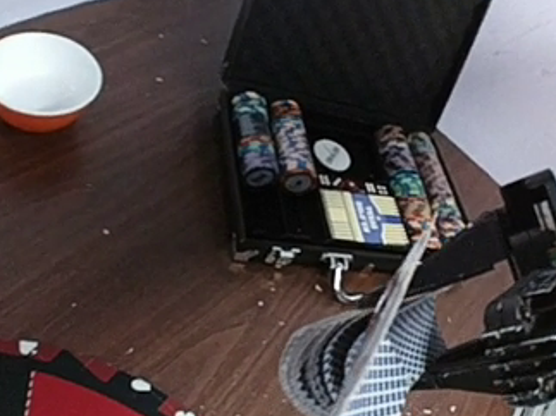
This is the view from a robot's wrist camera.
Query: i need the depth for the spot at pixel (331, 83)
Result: 67.3 cm
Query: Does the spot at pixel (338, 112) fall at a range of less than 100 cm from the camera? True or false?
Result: true
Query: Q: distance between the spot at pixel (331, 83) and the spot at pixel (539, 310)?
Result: 54.6 cm
